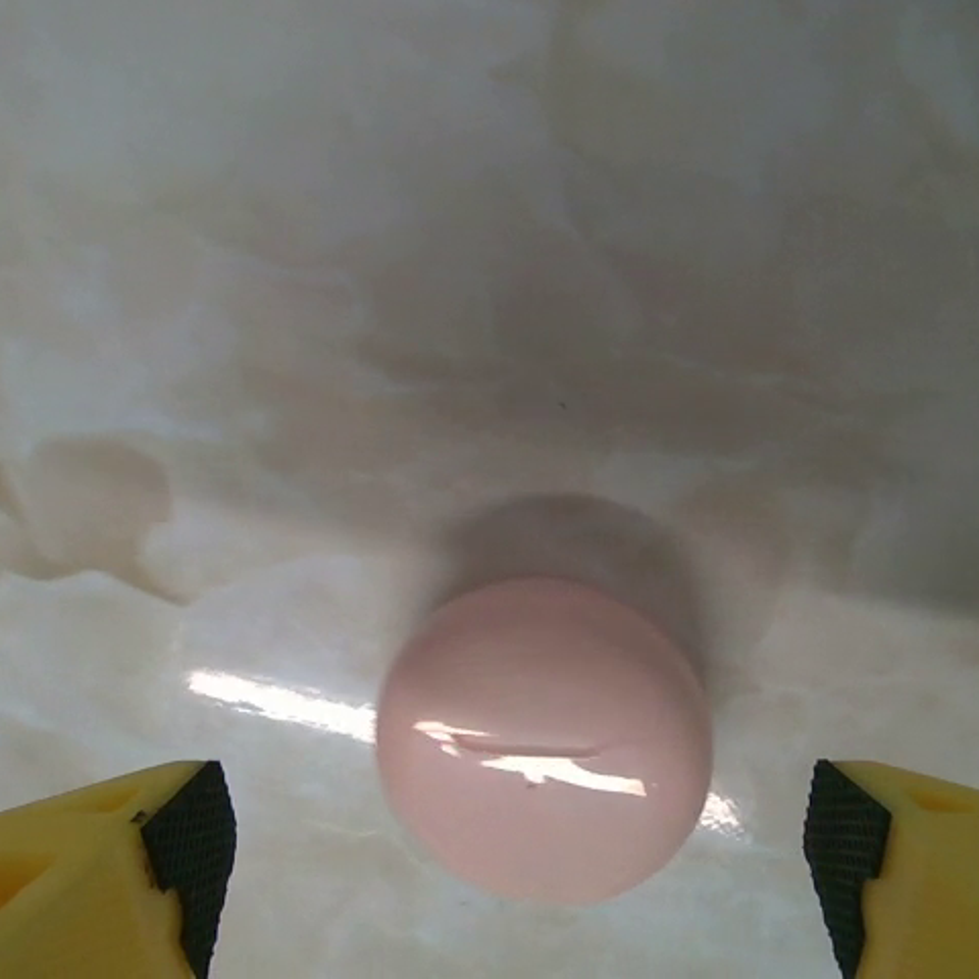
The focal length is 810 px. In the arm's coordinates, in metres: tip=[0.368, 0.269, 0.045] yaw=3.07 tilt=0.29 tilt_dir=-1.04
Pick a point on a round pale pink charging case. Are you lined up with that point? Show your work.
Round pale pink charging case: at (543, 739)
Where the gripper would land: (542, 728)
Gap right in the picture ≈ 0.000 m
Gap up in the picture ≈ -0.002 m
Picture right, in the arm's axes = (cos(yaw), sin(yaw)) = (cos(3.07), sin(3.07)) = (-0.997, 0.072)
Picture up, in the arm's axes = (-sin(yaw), cos(yaw)) = (-0.072, -0.997)
Move = gap right × picture right + gap up × picture up = 0.000 × (-0.997, 0.072) + (-0.002) × (-0.072, -0.997) = (0.000, 0.002) m
Goal = tip + move = (0.368, 0.269) + (0.000, 0.002) = (0.368, 0.271) m
Length of the move = √(0.000² + 0.002²) = 0.002 m
Lined up (within 0.02 m)? 0.002 < 0.02, so yes
